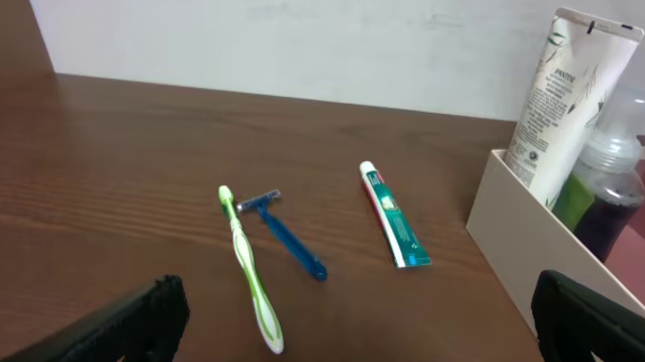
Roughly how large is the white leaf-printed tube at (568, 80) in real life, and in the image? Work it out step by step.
Real span ≈ 12.6 cm
Edges: (517, 176), (602, 18)
Span in the image = √((602 - 517)² + (176 - 18)²) = 179 px
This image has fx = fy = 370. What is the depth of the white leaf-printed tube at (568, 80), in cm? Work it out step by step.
Distance from the camera = focal length · real span / span in the image = 370 · 12.6 / 179 = 26.0 cm
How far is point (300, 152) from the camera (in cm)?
47.2
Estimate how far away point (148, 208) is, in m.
0.36
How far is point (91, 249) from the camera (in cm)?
31.0
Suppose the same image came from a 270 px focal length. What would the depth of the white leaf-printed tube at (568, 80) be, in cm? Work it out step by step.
Distance from the camera = focal length · real span / span in the image = 270 · 12.6 / 179 = 19.0 cm
